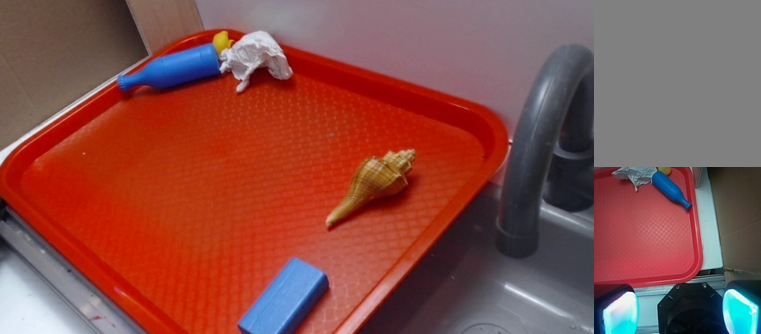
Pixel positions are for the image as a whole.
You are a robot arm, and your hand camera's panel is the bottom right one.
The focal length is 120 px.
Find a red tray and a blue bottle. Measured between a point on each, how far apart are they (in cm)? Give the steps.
Red tray: at (638, 251), depth ≈ 28.4 cm
Blue bottle: at (671, 189), depth ≈ 26.4 cm
Offset in the image plane ≈ 15.8 cm
Depth offset = 28.4 - 26.4 = 2.0 cm
Distance = sqrt(offset in the image plane^2 + depth offset^2) = sqrt(15.8^2 + 2.0^2) = 15.9 cm
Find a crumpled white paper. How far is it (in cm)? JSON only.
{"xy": [637, 171], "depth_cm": 26.0}
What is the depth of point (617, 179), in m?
0.29
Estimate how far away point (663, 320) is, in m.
0.25
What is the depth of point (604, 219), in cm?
28.9
